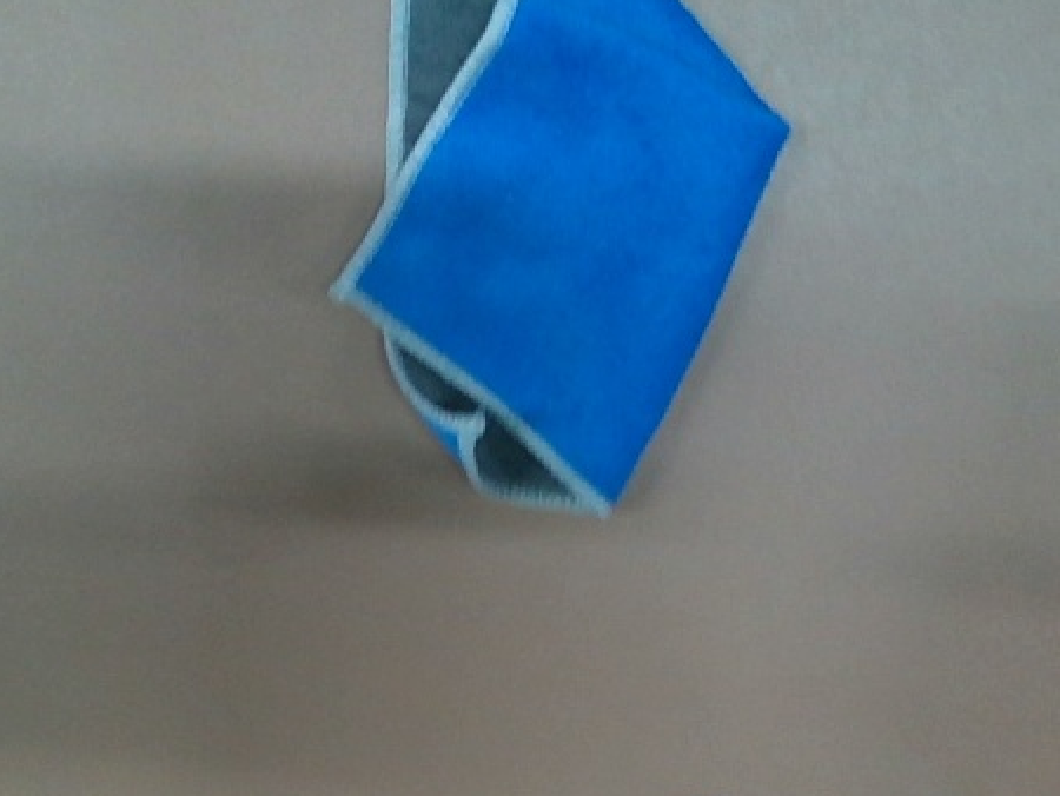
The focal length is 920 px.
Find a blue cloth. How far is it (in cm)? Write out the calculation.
Pixel: (540, 267)
Edge pixels: (390, 180), (740, 240)
Apparent size = sqrt((740 - 390)^2 + (240 - 180)^2) = 355 px
Physical size ≈ 12.4 cm
Distance = focal length * physical size / apparent size = 920 * 12.4 / 355 = 32.1 cm
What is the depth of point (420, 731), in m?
0.402
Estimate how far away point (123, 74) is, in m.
0.321
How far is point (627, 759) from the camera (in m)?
0.395
